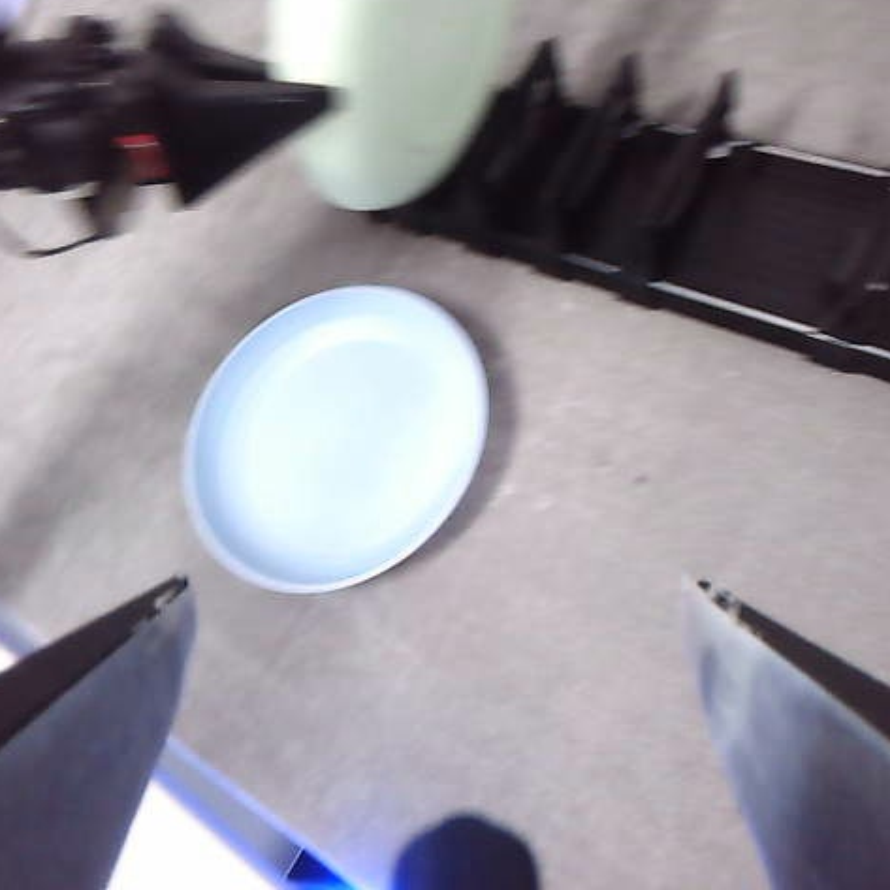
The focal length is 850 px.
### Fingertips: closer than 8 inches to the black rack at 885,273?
No.

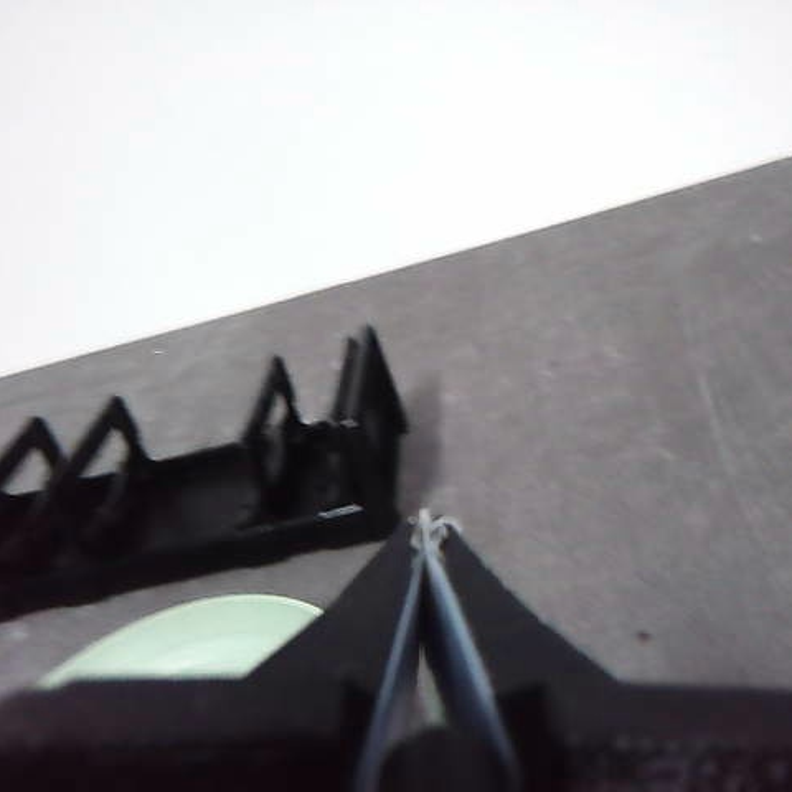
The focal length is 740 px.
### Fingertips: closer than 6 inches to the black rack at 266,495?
No.

